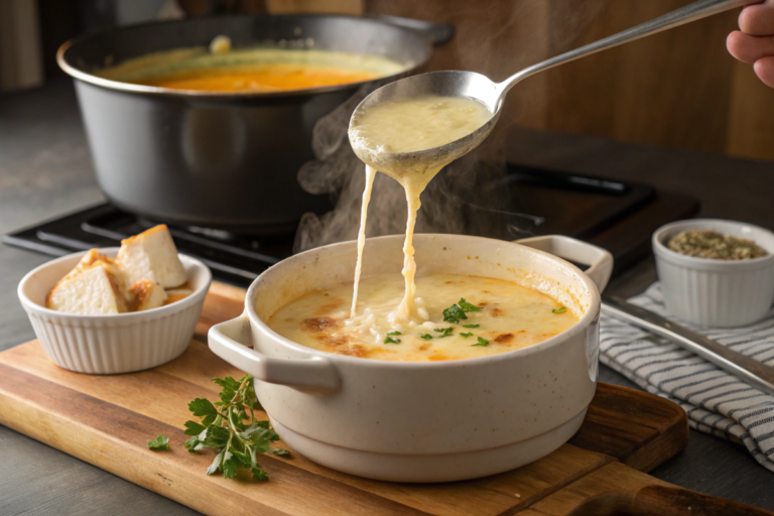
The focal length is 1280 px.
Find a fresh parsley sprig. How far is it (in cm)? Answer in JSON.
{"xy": [232, 429], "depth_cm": 58.1}
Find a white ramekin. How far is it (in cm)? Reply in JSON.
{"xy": [112, 331], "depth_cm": 64.6}
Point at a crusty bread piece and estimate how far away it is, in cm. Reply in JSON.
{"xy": [89, 291], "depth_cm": 65.6}
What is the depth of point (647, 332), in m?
0.70
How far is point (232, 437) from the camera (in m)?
0.58
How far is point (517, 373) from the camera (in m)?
0.54
